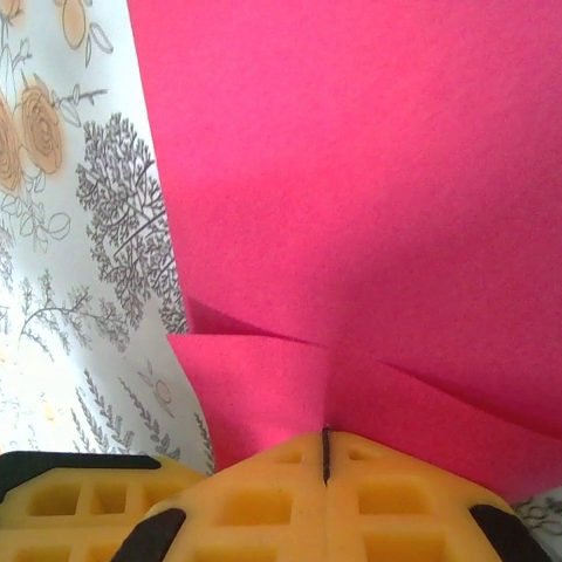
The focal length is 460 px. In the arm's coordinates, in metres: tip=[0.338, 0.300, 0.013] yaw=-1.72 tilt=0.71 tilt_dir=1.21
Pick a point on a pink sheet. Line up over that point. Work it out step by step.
Pink sheet: pixel (436, 190)
Where the gripper would land: (331, 450)
Gap right in the picture ≈ 0.020 m
Gap up in the picture ≈ 0.055 m
Picture right, in the arm's axes = (cos(yaw), sin(yaw)) = (cos(-1.72), sin(-1.72)) = (-0.149, -0.989)
Picture up, in the arm's axes = (-sin(yaw), cos(yaw)) = (0.989, -0.149)
Move = gap right × picture right + gap up × picture up = 0.020 × (-0.149, -0.989) + 0.055 × (0.989, -0.149) = (0.051, -0.028) m
Target = tip + move = (0.338, 0.300) + (0.051, -0.028) = (0.389, 0.272) m
Distance to move = √(0.051² + (-0.028)²) = 0.058 m
Lined up before moving (within 0.02 m)? 0.058 ≥ 0.02, so no
